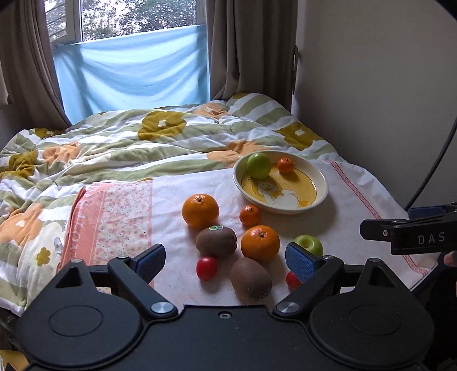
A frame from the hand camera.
Question: Which is nearest the camera out of the flowered quilt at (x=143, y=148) and the green apple? Reply in plain English.
Answer: The green apple is closer.

Question: Looking at the green apple, how wide is it? In millimetres, please. Reply in plain English.
Answer: Close to 54 mm.

Question: which one is more distant the small mandarin or the yellow duck plate
Reply in plain English.
Answer: The small mandarin, it's more distant.

